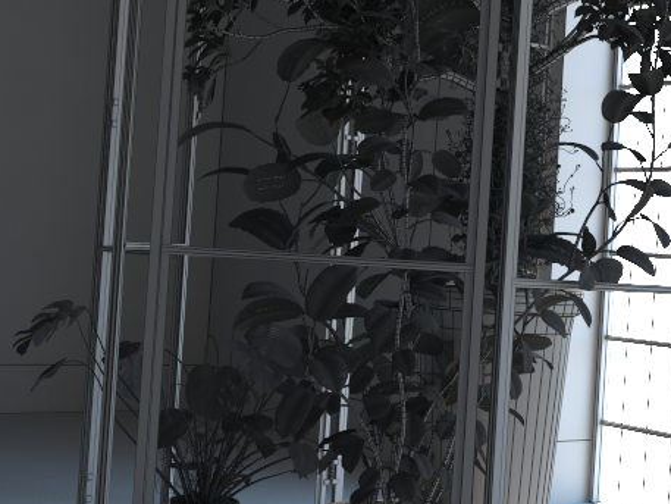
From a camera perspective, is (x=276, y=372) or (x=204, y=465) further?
(x=204, y=465)

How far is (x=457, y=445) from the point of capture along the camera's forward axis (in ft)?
10.3

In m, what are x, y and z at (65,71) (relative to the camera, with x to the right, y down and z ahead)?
(-1.79, -1.20, 8.65)

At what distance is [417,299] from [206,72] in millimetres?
1028

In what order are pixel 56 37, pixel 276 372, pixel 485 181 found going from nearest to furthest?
pixel 485 181
pixel 276 372
pixel 56 37

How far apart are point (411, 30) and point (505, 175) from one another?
0.71 meters

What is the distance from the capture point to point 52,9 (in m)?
8.59

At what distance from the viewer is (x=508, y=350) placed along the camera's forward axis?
125 inches

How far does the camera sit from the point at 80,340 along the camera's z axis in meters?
8.79

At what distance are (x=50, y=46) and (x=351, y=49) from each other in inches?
199

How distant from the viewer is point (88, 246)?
8.79 m

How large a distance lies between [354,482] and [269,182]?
296cm

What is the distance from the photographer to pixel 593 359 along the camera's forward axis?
6538 millimetres

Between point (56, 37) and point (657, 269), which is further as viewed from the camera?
point (56, 37)

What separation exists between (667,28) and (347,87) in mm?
1022

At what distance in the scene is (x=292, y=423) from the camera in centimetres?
332

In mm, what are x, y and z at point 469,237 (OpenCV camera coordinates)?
(324, -36, 3141)

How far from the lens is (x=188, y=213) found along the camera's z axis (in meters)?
4.44

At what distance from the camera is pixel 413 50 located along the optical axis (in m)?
3.56

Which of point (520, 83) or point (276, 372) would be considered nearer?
point (520, 83)

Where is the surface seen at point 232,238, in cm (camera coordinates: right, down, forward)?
(-71, -9, 908)

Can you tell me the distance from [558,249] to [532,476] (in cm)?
81

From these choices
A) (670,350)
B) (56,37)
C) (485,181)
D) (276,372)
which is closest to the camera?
(485,181)
